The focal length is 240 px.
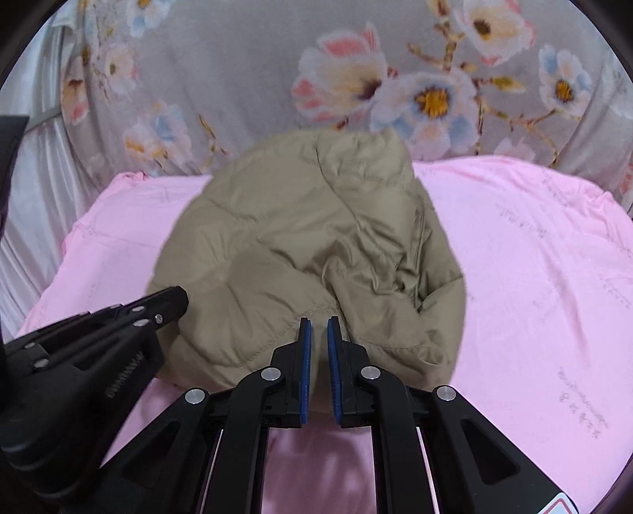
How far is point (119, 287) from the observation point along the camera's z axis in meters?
0.298

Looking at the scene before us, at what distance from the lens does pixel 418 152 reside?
423 mm

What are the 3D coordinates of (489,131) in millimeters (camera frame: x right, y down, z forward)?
(334, -261, 336)

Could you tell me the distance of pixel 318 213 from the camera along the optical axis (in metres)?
0.162

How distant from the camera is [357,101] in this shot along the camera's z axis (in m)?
0.365

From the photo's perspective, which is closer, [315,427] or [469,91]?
[315,427]

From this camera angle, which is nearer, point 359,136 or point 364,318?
point 364,318

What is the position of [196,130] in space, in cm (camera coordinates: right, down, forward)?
(-27.2, -30.2, 44.2)

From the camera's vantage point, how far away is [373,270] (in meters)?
0.139

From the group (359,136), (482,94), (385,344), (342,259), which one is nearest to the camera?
(385,344)

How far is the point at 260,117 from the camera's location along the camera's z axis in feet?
1.347

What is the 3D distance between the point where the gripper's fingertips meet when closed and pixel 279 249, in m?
0.056

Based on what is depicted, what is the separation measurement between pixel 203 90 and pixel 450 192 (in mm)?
504

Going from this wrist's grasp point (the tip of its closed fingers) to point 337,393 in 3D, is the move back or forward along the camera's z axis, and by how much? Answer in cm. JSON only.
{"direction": "back", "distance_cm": 6.3}

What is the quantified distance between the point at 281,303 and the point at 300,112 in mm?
405

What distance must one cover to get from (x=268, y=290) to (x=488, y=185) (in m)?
0.432

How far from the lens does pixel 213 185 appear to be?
226mm

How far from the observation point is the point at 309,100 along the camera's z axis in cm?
37.4

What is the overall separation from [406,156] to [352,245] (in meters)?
0.118

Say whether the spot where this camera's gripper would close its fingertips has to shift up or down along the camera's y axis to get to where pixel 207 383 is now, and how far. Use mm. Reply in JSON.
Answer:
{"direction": "down", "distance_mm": 34}

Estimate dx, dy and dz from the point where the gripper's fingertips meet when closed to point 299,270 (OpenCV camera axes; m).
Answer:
(-0.012, -0.033, 0.014)

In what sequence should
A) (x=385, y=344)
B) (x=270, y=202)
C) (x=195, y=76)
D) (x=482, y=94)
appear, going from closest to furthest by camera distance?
(x=385, y=344) → (x=270, y=202) → (x=482, y=94) → (x=195, y=76)

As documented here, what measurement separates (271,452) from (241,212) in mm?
182

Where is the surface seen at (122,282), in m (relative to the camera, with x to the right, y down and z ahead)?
(-0.320, 0.028, 0.306)

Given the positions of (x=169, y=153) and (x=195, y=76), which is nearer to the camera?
(x=195, y=76)

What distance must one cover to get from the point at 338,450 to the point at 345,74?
0.491m

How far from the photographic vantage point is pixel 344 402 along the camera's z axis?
0.204ft
